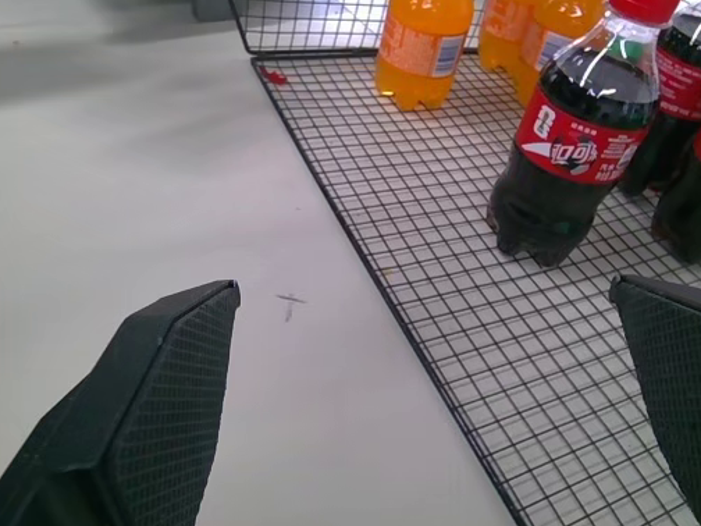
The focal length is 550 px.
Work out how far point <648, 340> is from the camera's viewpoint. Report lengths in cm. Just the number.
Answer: 8.6
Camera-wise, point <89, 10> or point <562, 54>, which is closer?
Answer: point <562, 54>
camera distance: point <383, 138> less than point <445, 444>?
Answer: No
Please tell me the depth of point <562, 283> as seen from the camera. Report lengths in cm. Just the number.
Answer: 31.9
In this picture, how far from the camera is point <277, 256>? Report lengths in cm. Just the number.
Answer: 29.4
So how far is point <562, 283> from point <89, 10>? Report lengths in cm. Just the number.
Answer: 42.3
